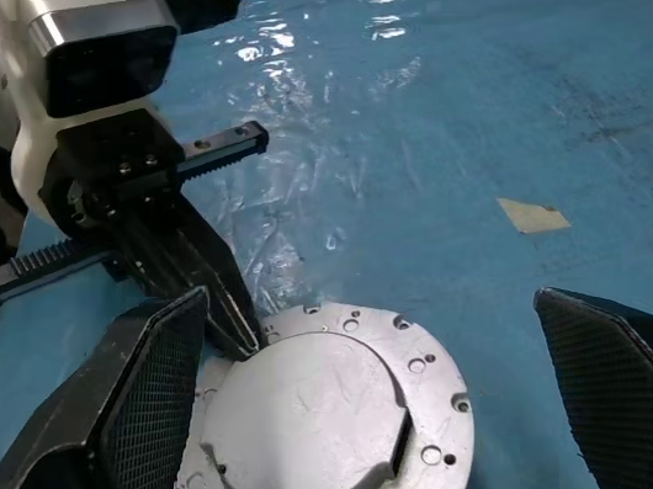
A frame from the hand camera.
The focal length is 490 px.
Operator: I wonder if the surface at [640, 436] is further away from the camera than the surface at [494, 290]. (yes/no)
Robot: no
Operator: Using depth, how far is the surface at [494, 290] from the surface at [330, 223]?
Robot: 0.085 m
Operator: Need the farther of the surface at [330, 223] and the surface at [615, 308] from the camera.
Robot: the surface at [330, 223]
